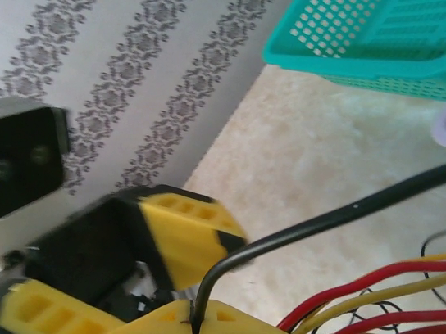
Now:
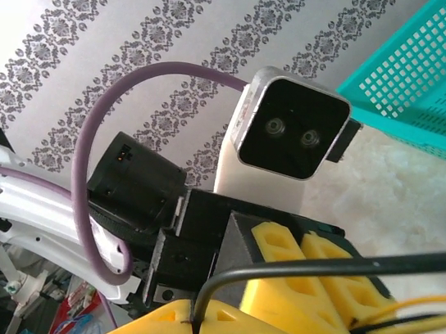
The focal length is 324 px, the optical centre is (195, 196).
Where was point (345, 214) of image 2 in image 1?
[308, 181]
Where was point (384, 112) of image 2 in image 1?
[324, 56]
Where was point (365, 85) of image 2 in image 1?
[297, 30]
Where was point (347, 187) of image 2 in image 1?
[303, 150]
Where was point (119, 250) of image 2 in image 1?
hidden
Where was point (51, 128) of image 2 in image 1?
out of view
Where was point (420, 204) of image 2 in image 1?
[387, 151]
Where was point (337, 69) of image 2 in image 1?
[268, 26]
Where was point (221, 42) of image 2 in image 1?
[133, 20]
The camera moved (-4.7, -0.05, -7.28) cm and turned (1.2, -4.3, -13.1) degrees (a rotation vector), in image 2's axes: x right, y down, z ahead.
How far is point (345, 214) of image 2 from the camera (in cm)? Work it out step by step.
In image 1: (308, 181)
Lens distortion: small
With the camera's turn undone = (308, 181) rotated by (-1.2, 4.3, 13.1) degrees = (336, 217)
Parallax in x = 336 - 345 = -9 px, too small to triangulate
Estimated depth ≈ 46.3 cm
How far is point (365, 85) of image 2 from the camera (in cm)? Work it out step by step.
In image 1: (297, 30)
Lens distortion: small
With the camera's turn undone = (297, 30) rotated by (-1.2, 4.3, 13.1) degrees = (359, 64)
Parallax in y = 64 - 85 = -21 px
Pixels from centre = 64 - 196 = -132 px
Depth = (focal length × move down - pixels from centre × move ahead) / parallax = (324 × (-0.05) - (-132) × (-7.28)) / (-21) = (-16.2 - 960.96) / (-21) = -977.16 / (-21) = 46.5 cm
